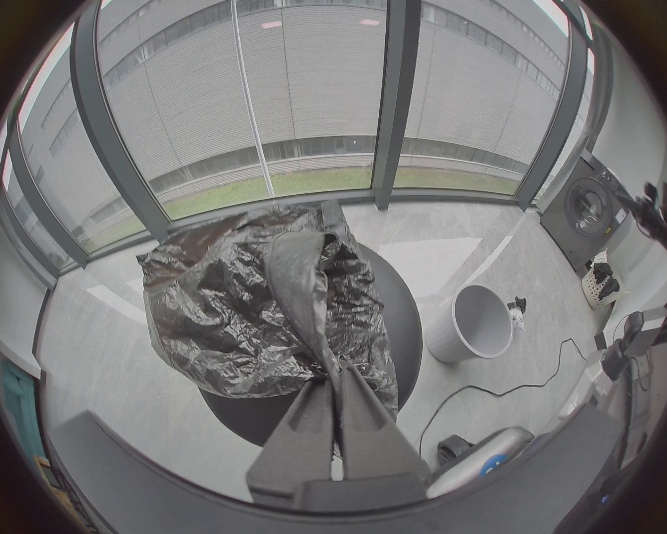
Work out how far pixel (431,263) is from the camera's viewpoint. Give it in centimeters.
74.1
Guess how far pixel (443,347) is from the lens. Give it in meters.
0.455
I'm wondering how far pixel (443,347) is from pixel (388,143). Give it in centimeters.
82.9
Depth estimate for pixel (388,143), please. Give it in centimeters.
68.6
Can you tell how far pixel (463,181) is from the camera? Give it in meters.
0.995
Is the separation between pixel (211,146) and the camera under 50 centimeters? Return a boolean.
false
